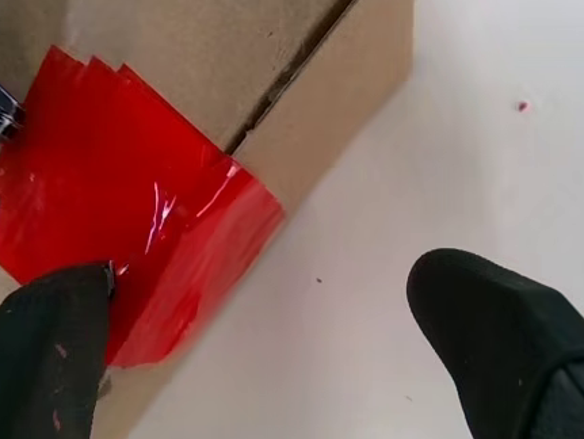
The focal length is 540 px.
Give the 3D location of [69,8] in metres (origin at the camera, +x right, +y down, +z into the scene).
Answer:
(-0.051, -0.048, 0.118)

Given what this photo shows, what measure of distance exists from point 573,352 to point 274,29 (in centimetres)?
7.6

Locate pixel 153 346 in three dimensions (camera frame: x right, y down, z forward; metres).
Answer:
(-0.030, 0.027, 0.112)

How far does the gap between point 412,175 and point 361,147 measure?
0.059ft

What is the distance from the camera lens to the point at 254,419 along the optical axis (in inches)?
6.30

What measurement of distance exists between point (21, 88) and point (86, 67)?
2.3 cm

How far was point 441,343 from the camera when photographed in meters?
0.095

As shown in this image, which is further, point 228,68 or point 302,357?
point 302,357

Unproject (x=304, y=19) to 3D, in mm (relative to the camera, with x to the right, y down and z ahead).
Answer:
(2, -39, 104)

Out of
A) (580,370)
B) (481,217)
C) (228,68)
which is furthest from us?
(481,217)

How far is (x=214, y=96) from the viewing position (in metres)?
0.107

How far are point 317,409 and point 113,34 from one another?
0.114 m

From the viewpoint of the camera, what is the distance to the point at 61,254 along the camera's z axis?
10.6 centimetres

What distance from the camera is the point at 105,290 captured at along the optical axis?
8.6 cm

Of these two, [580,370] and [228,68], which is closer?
[580,370]

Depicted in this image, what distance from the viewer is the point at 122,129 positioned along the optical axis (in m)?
0.105

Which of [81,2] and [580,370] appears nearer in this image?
[580,370]

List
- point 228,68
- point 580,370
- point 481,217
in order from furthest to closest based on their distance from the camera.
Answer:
point 481,217
point 228,68
point 580,370

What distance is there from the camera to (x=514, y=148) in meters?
0.153

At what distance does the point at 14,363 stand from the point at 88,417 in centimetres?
2.2

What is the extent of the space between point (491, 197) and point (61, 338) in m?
0.122

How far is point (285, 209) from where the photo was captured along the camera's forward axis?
0.159 m

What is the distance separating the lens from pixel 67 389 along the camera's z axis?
6.7 cm
